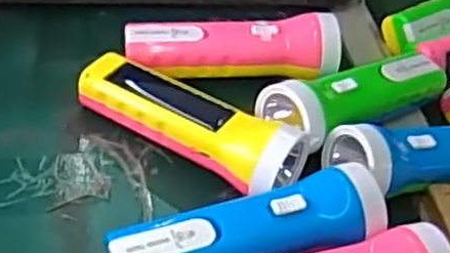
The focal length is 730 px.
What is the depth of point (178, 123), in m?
0.477
